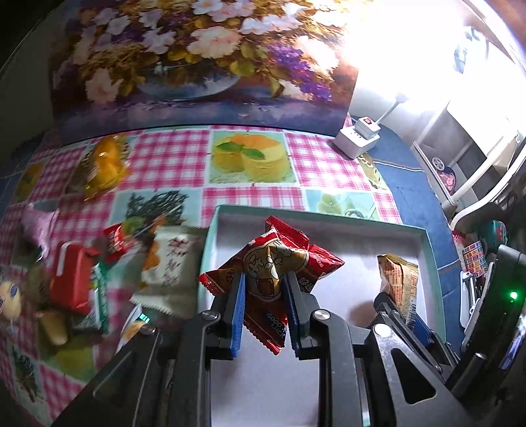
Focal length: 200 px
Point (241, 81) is 0.076 meters above the table.
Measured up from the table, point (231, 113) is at 0.020 meters.
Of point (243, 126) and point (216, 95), point (216, 95) is higher.
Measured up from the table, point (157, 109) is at 0.033 meters.
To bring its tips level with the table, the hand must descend 0.063 meters.
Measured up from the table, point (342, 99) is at 0.073 meters.
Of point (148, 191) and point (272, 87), point (272, 87) is higher.
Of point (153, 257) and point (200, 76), point (200, 76) is higher.
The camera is 0.193 meters above the table.
